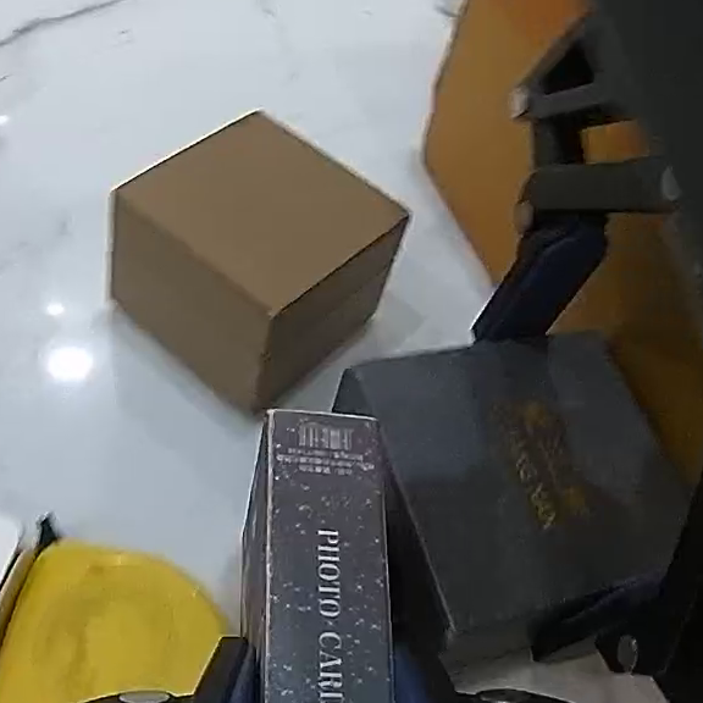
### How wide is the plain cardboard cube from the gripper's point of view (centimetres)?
7.4 cm

